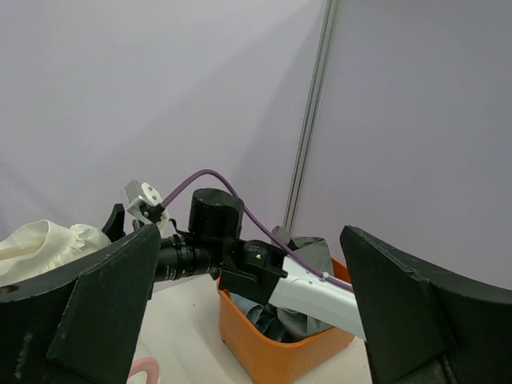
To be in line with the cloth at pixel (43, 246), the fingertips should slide 22.9 centimeters left.
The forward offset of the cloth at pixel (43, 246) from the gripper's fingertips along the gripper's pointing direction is 9.0 centimeters.
